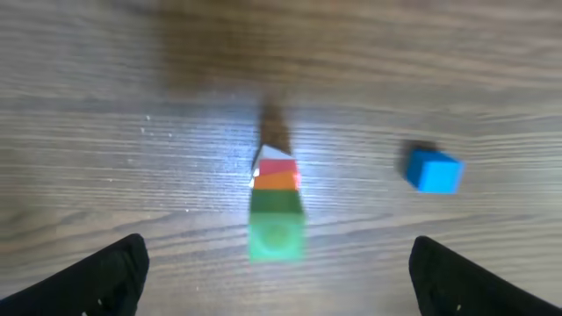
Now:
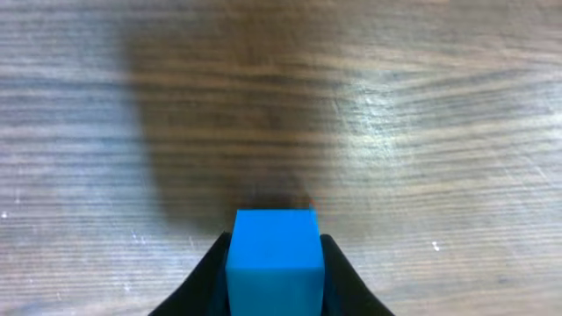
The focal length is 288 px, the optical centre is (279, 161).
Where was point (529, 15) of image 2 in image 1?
[523, 96]
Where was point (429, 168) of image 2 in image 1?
[488, 151]
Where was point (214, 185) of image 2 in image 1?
[402, 154]
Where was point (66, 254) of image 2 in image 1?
[326, 186]
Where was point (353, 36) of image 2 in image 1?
[465, 100]
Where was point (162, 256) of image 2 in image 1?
[368, 189]
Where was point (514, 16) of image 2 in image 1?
[518, 96]
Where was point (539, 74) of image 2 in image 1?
[528, 116]
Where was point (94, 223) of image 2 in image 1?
[346, 169]
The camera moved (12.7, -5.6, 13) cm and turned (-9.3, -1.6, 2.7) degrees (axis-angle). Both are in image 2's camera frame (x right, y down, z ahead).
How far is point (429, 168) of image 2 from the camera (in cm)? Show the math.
Same point in image 1: (488, 151)
Lens distortion: small
Without the rotation = (488, 151) rotated by (9.3, 1.6, -2.7) degrees = (504, 92)
Parallax in y = 92 - 168 = -76 px
Pixels from centre = 92 - 161 = -69 px
Depth = (focal length * move down - pixels from centre * move ahead) / parallax = (288 * (-5.6) - (-69) * 13) / (-76) = (-1612.8 - (-897)) / (-76) = -715.8 / (-76) = 9.4 cm
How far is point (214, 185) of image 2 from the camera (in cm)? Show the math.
Same point in image 1: (402, 154)
Lens distortion: small
Without the rotation = (402, 154) rotated by (9.3, 1.6, -2.7) degrees = (413, 100)
Parallax in x = 413 - 214 = 199 px
Pixels from centre = 413 - 279 = 134 px
Depth = (focal length * move right - pixels from centre * move ahead) / parallax = (288 * 12.7 - 134 * 13) / 199 = (3657.6 - 1742) / 199 = 1915.6 / 199 = 9.6 cm
